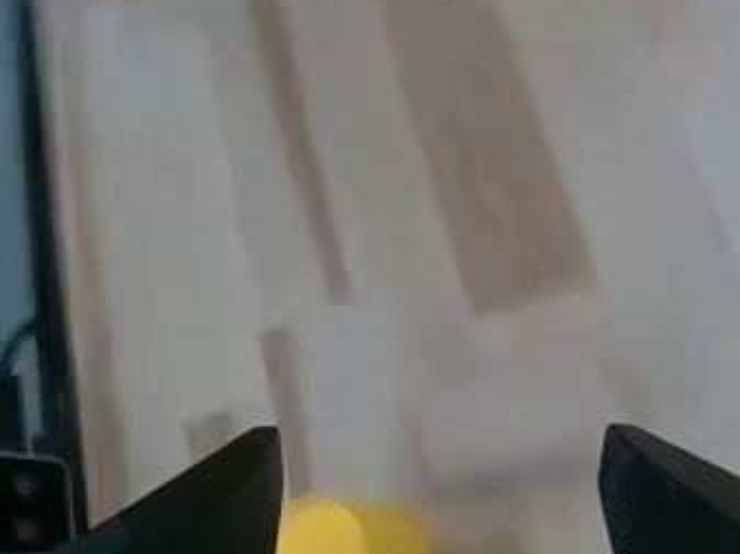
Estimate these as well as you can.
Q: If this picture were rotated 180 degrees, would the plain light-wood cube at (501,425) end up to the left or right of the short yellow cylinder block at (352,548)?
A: Left.
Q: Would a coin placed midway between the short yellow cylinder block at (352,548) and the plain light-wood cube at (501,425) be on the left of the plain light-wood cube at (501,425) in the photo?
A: Yes.
